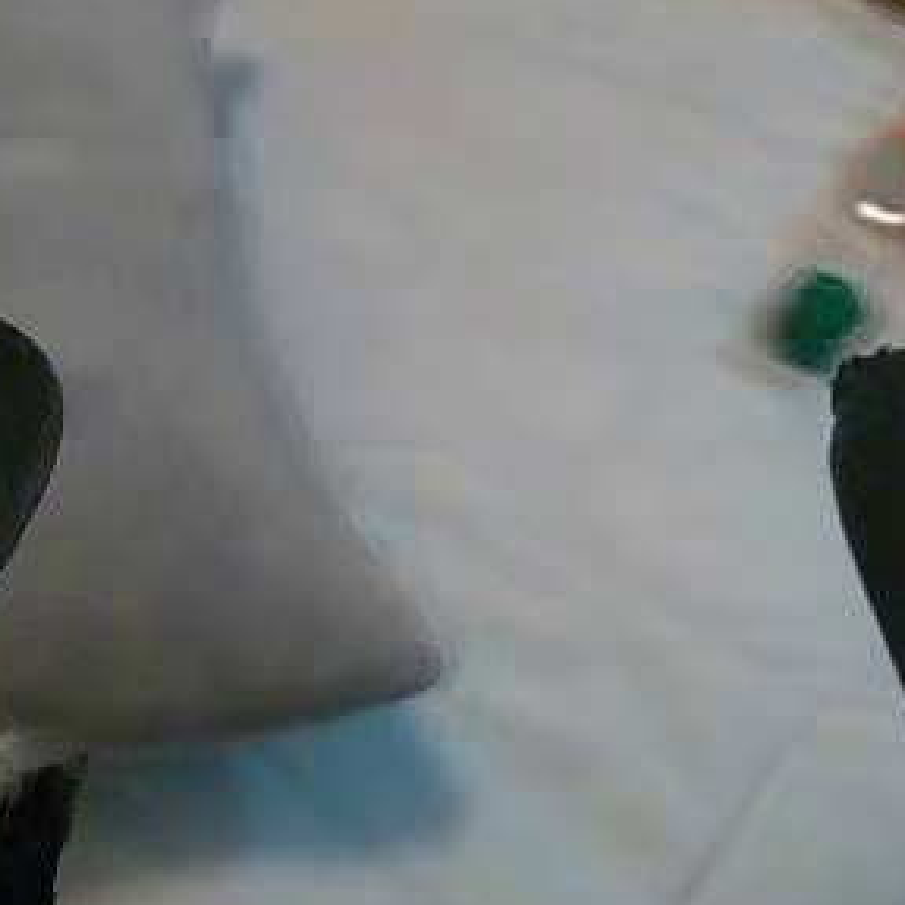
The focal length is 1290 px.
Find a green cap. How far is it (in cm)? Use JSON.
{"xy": [821, 312], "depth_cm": 42.6}
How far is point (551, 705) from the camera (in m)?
0.357
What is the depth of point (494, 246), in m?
0.507
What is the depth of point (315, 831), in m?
0.337
